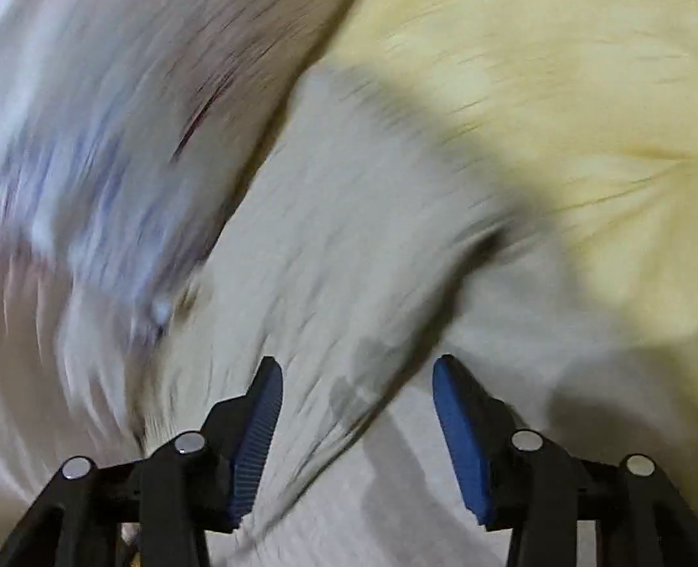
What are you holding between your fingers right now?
nothing
Which object lies further away from the lens, the surface at (109, 405) or the surface at (539, 140)?
the surface at (109, 405)
which one is more distant the surface at (328, 324) or the surface at (139, 374)
the surface at (139, 374)
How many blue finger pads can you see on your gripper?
two
When you look at this picture and think about how far things are from the camera, which would you say is nearer, the surface at (101, 232) or the yellow bedspread at pixel (619, 42)?
the yellow bedspread at pixel (619, 42)
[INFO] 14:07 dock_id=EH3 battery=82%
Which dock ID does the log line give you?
EH3
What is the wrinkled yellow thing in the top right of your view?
yellow fabric
